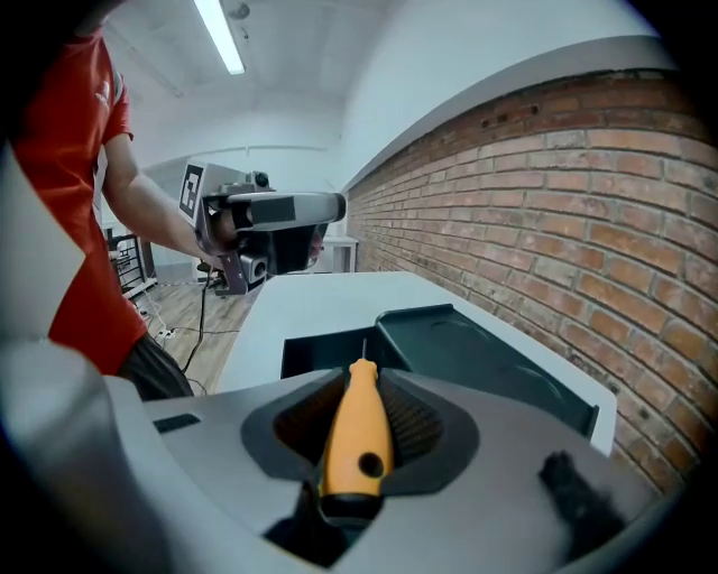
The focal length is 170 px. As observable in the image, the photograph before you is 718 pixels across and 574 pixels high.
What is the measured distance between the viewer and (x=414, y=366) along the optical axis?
159 millimetres

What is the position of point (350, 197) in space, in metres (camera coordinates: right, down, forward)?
(-0.143, -1.321, 2.331)

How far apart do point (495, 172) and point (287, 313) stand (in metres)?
0.766

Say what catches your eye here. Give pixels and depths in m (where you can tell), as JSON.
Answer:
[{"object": "orange-handled screwdriver", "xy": [357, 433]}, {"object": "open dark hollow", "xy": [322, 351]}, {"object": "dark green container", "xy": [476, 355], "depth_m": 0.172}]

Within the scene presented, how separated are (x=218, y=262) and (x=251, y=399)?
174 millimetres

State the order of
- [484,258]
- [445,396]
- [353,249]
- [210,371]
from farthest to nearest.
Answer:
[353,249] → [210,371] → [484,258] → [445,396]

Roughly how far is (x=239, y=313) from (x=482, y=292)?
79.28 inches

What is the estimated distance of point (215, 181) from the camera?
0.398 feet

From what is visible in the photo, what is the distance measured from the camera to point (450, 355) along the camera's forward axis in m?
0.173

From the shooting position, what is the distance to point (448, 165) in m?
0.604

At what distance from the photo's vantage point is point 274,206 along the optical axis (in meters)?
0.124

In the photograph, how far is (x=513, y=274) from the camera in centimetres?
40.7

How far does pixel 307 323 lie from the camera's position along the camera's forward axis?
35.7cm

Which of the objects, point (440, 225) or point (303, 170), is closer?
point (440, 225)

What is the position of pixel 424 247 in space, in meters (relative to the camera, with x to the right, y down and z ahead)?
(0.333, -0.207, 0.834)

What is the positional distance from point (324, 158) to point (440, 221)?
260.7 centimetres

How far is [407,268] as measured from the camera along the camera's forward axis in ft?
3.294

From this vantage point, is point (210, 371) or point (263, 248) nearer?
point (263, 248)
